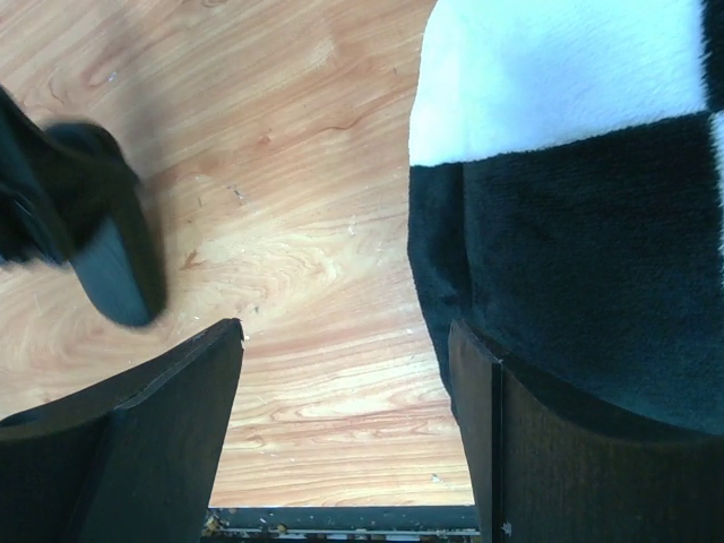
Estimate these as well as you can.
**Question:** Checking: how far is pixel column 417, row 252 from my camera right now? No need to be exact.
**Answer:** 9 in

**Question:** Pixel column 417, row 252 to pixel column 29, row 139, how far? No need to be exact.
**Answer:** 7 in

**Question:** How far back from the lens is pixel column 683, row 236? No need to be exact.
**Answer:** 4 in

**Question:** What's the depth of pixel column 110, row 250 in this frame? No need to be exact.
**Answer:** 12 in

**Question:** What's the camera depth reading for pixel column 499, row 53? No need to be exact.
**Answer:** 5 in

**Question:** Estimate how far pixel column 476, row 235 lies from pixel column 110, row 250 in the physical scene. No need to be exact.
**Answer:** 9 in

**Question:** What's the spatial distance between pixel column 499, row 53 and pixel column 160, row 201? No need to be exact.
**Answer:** 12 in

**Question:** How far into the scene is pixel column 160, row 201, counting from the camera? No need to be exact.
**Answer:** 14 in

